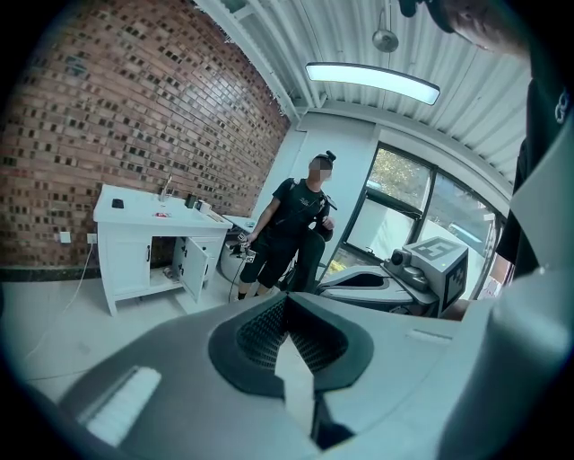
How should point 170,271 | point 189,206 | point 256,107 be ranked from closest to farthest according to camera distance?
1. point 170,271
2. point 189,206
3. point 256,107

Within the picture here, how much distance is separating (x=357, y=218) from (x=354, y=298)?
6.543 ft

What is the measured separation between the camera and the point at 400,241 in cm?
161.9

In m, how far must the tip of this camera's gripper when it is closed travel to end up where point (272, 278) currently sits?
1.211

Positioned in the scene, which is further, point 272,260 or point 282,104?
point 282,104

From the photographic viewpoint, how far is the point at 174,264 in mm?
1012

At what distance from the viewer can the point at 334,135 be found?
1.673 meters

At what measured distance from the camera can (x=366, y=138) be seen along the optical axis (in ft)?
4.916

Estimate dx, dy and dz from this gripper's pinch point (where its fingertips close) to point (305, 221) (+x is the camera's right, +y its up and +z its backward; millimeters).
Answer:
(142, 119, -969)

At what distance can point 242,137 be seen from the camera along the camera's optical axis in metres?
1.376

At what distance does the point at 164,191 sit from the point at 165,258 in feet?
2.288

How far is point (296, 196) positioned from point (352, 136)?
1.463 meters

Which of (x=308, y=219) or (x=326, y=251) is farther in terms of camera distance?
(x=326, y=251)

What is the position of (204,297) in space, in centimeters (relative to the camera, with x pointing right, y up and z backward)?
(-84.8, -70.0, -118.2)

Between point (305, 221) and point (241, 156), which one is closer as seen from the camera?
point (305, 221)

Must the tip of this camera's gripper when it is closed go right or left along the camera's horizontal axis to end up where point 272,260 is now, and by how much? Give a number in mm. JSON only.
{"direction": "left", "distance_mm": 138}

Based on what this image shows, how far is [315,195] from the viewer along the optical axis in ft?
3.407

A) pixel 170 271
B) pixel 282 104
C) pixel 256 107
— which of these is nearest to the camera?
pixel 170 271

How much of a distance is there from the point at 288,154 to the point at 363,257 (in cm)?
191.5

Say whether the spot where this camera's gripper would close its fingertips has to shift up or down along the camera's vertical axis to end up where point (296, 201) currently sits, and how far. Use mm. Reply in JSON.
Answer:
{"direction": "up", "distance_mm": 269}

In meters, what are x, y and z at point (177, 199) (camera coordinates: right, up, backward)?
(-1.042, 0.292, -1.070)

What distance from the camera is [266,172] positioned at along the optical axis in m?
2.039

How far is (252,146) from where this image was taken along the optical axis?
1570mm

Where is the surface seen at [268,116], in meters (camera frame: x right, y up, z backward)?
(-0.245, 1.534, -1.516)

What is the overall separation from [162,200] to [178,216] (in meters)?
0.196

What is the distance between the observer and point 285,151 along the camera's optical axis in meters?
1.983

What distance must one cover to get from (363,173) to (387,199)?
0.554 m
